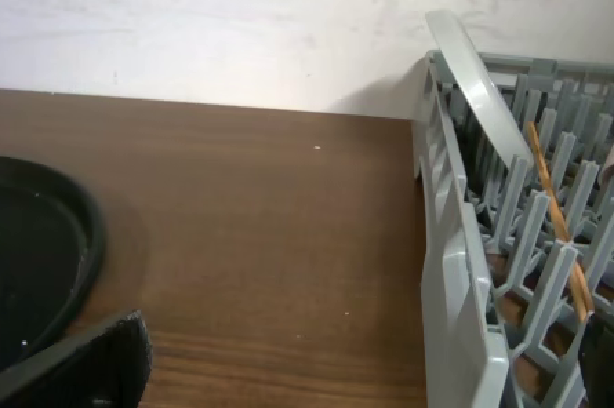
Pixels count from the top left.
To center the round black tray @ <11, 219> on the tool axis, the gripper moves 30 centimeters left and 13 centimeters down.
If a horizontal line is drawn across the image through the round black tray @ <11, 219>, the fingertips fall below it.
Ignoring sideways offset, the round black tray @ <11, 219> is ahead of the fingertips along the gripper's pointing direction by 25 centimeters.
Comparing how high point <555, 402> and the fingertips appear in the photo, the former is lower.
